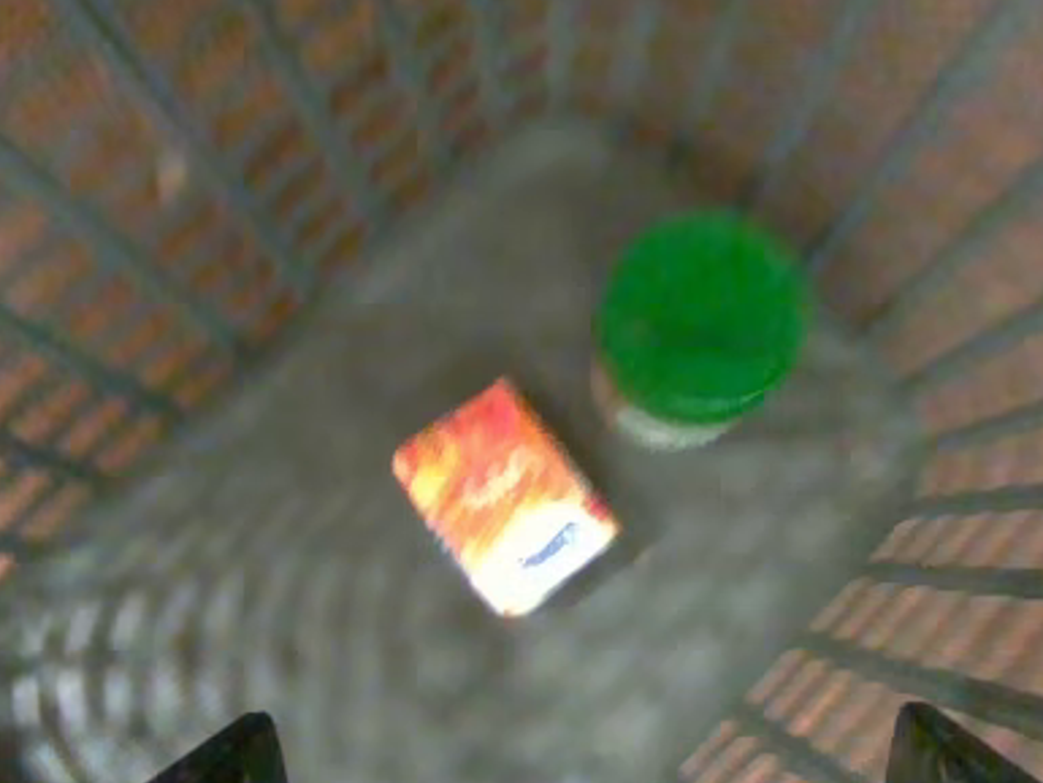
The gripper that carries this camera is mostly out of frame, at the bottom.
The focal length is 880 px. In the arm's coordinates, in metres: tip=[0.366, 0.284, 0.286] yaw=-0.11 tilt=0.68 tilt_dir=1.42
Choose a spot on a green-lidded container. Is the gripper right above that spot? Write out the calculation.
Green-lidded container: at (703, 326)
Spot straight below the gripper: (564, 674)
Error right in the picture ≈ 0.042 m
Error up in the picture ≈ 0.113 m
Picture right, in the arm's axes = (cos(yaw), sin(yaw)) = (cos(-0.11), sin(-0.11)) = (0.994, -0.110)
Picture up, in the arm's axes = (-sin(yaw), cos(yaw)) = (0.110, 0.994)
Move = error right * picture right + error up * picture up = 0.042 * (0.994, -0.110) + 0.113 * (0.110, 0.994) = (0.054, 0.108) m
Target = tip + move = (0.366, 0.284) + (0.054, 0.108) = (0.420, 0.392) m
Distance to move = sqrt(0.054^2 + 0.108^2) = 0.121 m
Lined up (within 0.02 m)? 0.121 >= 0.02, so no
